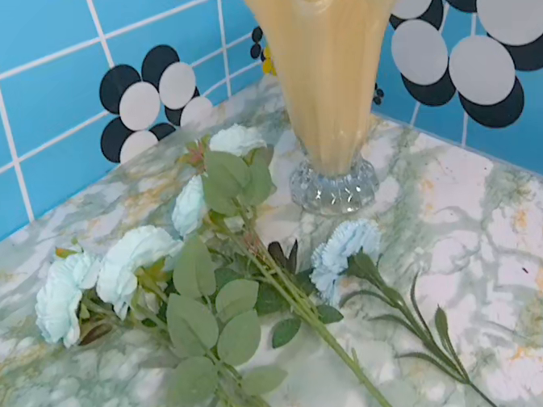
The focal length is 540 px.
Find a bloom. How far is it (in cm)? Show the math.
Pixel: (359, 235)
Endpoints: (315, 286), (374, 223)
Size in the image = sqrt((374 - 315)**2 + (286 - 223)**2) = 86 px
Real size ~ 7.0 cm
Depth = focal length * real size / size in the image = 540 * 7.0 / 86 = 44.0 cm
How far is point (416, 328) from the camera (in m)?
0.417
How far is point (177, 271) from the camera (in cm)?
44.0
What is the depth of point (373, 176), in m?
0.568
